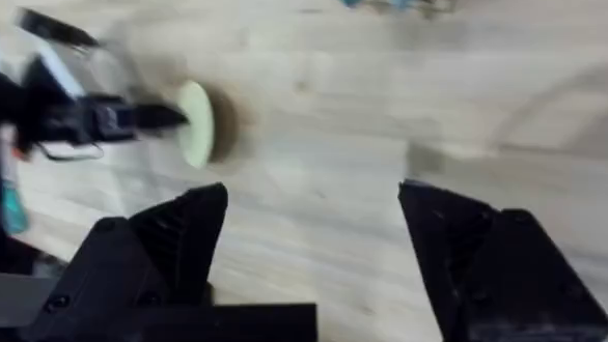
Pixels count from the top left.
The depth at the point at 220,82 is 20.3 inches.
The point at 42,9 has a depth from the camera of 28.1 inches.
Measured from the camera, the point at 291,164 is 18.7 inches away.
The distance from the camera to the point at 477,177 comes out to 14.3 inches.
